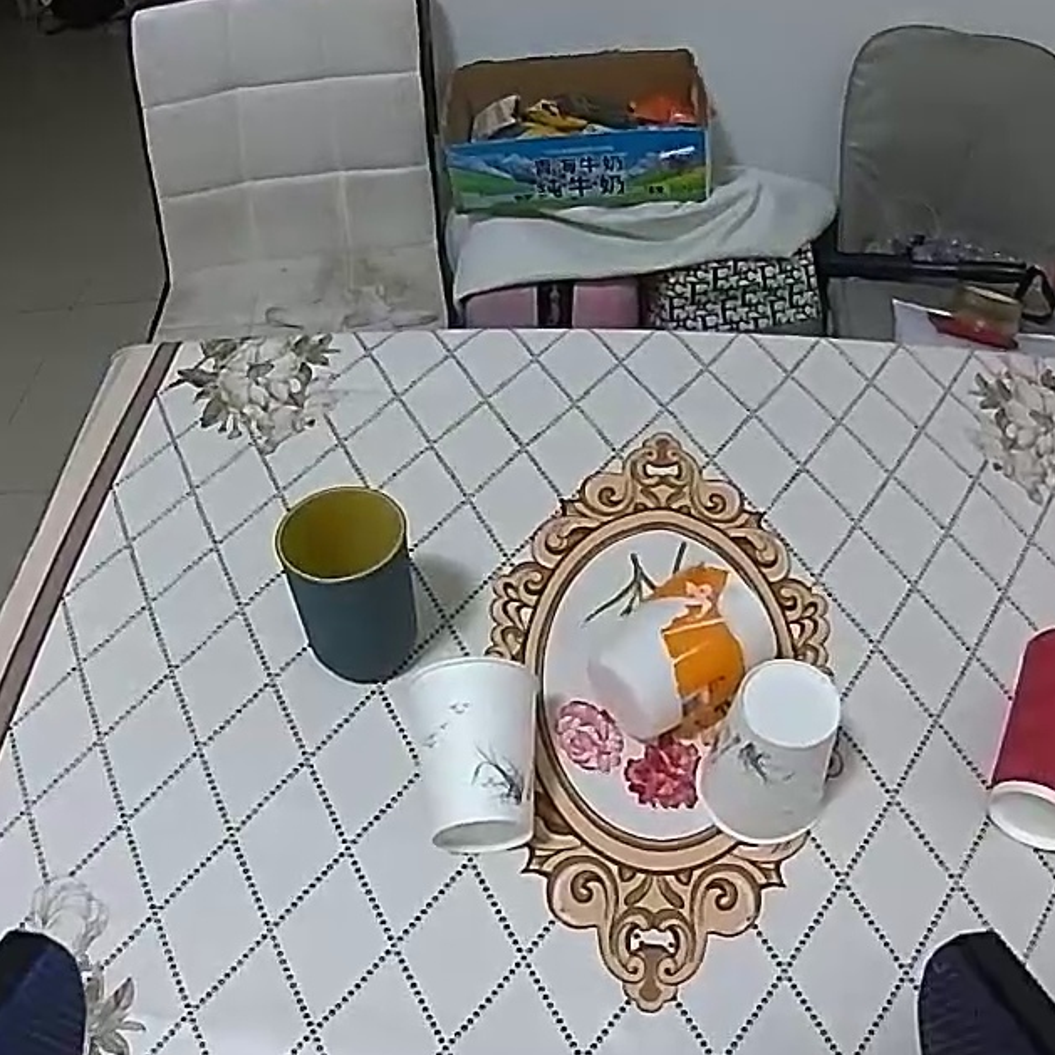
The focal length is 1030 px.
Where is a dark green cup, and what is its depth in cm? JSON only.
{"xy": [344, 584], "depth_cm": 54.3}
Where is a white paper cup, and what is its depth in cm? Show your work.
Location: (478, 755)
Edge pixels: (418, 769), (534, 736)
Apparent size = sqrt((534 - 418)^2 + (769 - 736)^2) = 121 px
Real size ≈ 6.3 cm
Distance from the camera = focal length * real size / apparent size = 1030 * 6.3 / 121 = 53.6 cm
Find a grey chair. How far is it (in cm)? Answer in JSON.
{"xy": [961, 173], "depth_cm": 128.1}
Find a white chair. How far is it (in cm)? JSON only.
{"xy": [291, 148], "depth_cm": 129.4}
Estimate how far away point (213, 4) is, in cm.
114.0
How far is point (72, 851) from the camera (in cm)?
56.1
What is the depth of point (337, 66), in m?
1.215
